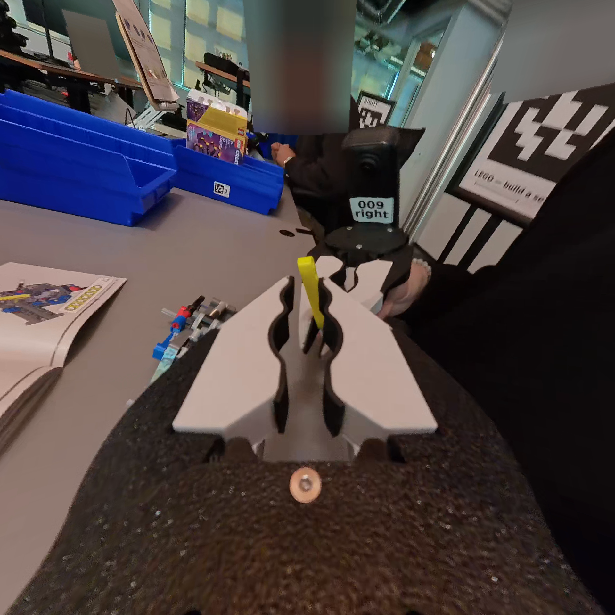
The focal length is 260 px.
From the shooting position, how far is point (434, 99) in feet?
10.630

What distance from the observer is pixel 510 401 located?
20.5cm

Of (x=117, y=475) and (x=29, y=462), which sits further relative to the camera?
(x=29, y=462)

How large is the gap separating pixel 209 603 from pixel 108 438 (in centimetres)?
4.4

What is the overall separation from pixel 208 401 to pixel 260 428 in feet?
0.053

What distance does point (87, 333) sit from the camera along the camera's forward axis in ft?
0.746

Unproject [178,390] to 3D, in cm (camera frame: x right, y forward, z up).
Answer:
(-3.6, 7.3, -2.4)

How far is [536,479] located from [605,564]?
0.042m

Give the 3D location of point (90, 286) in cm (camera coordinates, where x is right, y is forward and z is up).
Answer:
(-22.4, 26.6, 2.1)

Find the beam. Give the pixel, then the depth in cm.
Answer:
[307,272], 14.5 cm

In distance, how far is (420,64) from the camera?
3613mm

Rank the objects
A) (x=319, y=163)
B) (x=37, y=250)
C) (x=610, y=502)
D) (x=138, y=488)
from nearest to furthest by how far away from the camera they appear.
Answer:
1. (x=138, y=488)
2. (x=610, y=502)
3. (x=37, y=250)
4. (x=319, y=163)

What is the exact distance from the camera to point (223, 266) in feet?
1.263

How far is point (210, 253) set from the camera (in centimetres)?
40.4

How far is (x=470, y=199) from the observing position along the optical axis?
597mm

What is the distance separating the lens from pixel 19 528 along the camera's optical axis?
12.9 centimetres

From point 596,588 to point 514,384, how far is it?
0.115 meters

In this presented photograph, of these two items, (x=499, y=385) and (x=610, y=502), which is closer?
(x=610, y=502)
